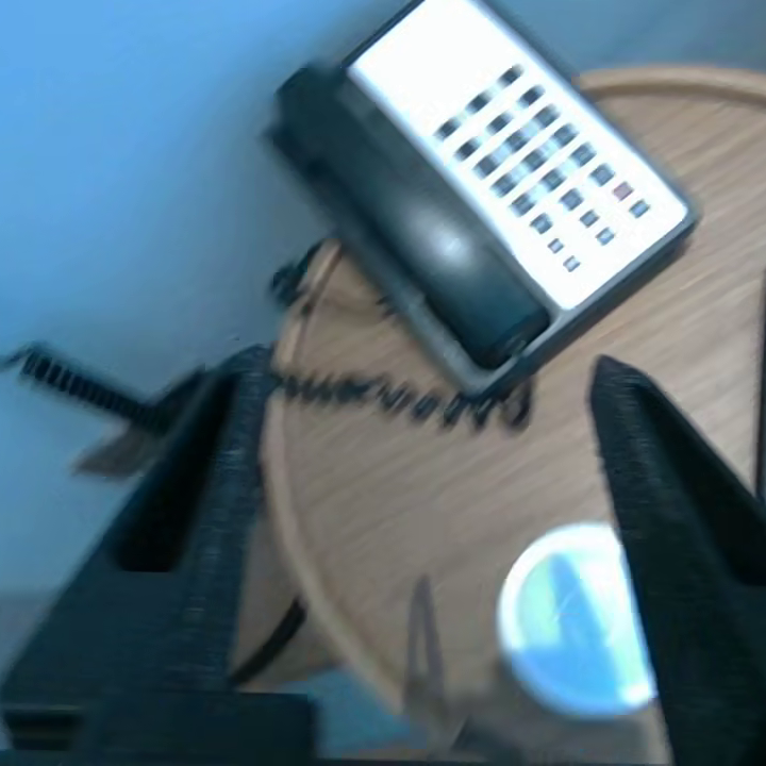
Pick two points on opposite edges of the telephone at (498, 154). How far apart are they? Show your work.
Real size ≈ 15.5 cm
Opposite edges: (359, 266), (577, 91)
Size in pixels = √((577 − 359)² + (266 − 91)²) = 280 px
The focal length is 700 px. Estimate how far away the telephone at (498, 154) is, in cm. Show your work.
Distance = focal length × real size ÷ size in pixels = 700 × 15.5 ÷ 280 = 38.8 cm
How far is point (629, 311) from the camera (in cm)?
39.2
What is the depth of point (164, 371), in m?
0.647
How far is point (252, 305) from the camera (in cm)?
63.8
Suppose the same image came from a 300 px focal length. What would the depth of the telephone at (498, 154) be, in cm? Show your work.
Distance = focal length × real size ÷ size in pixels = 300 × 15.5 ÷ 280 = 16.6 cm
